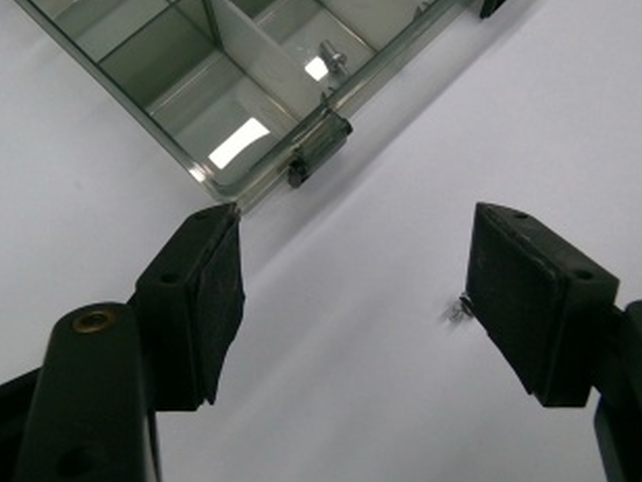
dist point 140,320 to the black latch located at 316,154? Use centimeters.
10.1 centimeters.
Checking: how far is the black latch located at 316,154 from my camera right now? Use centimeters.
16.0 centimeters.
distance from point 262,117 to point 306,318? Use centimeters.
8.7 centimeters.
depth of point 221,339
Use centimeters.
8.7 centimeters.
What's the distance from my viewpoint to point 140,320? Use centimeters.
7.4 centimeters.
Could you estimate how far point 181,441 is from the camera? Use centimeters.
16.7 centimeters.
